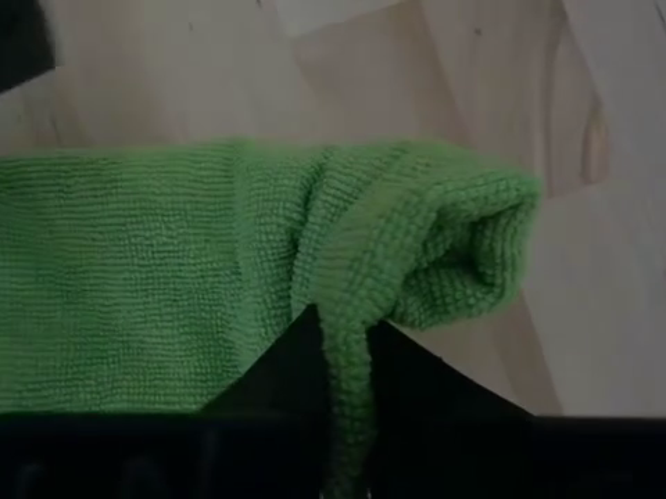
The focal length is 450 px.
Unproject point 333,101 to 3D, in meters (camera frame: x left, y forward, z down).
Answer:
(0.000, 0.150, -0.049)

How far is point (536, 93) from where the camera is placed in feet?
0.512

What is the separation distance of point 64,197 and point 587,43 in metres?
0.177

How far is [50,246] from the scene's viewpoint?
12.5 centimetres

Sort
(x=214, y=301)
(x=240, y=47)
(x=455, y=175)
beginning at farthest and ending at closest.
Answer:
(x=240, y=47) → (x=214, y=301) → (x=455, y=175)

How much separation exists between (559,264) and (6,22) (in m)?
0.160

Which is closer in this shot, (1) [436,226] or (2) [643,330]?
(1) [436,226]

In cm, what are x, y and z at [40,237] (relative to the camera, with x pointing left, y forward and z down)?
(8.5, 12.5, -0.3)

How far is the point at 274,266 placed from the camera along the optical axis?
118mm

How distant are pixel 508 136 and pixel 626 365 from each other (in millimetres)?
85

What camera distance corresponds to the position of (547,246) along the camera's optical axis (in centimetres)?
15.4

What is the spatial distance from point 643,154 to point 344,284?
12.7cm

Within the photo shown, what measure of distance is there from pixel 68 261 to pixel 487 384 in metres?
0.136

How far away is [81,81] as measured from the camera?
14.4 cm

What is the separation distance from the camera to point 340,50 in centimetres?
15.1

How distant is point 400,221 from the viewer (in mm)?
99

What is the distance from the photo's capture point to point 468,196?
10.5cm

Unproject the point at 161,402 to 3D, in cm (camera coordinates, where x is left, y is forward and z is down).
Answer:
(5.0, 12.8, 4.5)

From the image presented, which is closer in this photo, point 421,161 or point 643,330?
point 421,161

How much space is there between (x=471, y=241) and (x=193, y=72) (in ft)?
0.341

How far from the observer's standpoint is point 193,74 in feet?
0.482

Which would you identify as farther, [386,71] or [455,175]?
[386,71]

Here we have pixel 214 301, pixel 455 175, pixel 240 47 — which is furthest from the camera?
pixel 240 47
